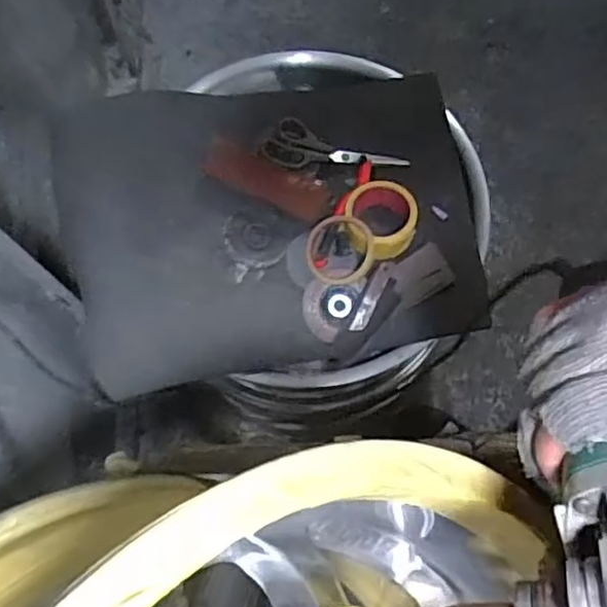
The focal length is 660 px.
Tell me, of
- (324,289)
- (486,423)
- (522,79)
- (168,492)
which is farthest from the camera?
(522,79)

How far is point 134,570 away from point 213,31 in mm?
1244

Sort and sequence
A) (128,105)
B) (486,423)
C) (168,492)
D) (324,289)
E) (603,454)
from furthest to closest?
(486,423) > (128,105) > (324,289) > (168,492) > (603,454)

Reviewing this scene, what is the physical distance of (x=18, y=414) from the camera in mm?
750

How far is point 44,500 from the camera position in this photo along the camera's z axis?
40.8cm

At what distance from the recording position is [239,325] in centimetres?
80.2

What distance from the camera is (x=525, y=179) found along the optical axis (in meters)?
1.244

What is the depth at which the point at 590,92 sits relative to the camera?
1.257m

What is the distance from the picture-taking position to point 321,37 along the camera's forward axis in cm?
131.1

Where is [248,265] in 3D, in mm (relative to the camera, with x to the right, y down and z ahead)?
(-68, -48, 825)

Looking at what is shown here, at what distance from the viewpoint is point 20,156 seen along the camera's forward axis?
87.8 centimetres

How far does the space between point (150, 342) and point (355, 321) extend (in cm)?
24.3

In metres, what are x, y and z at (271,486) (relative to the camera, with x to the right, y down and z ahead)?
(-0.012, 0.070, 0.262)

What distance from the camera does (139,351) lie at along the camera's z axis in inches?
31.09

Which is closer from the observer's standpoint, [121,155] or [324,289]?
[324,289]

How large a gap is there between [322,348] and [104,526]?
428 millimetres

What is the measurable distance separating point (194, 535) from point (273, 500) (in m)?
0.035

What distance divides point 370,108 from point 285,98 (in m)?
0.117

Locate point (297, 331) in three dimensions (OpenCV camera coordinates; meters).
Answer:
(-0.006, 0.033, 0.804)

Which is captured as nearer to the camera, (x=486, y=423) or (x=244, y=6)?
(x=486, y=423)

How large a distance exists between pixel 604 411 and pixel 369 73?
758 mm

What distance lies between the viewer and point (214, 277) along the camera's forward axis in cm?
81.8

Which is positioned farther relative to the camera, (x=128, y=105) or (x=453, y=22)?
(x=453, y=22)
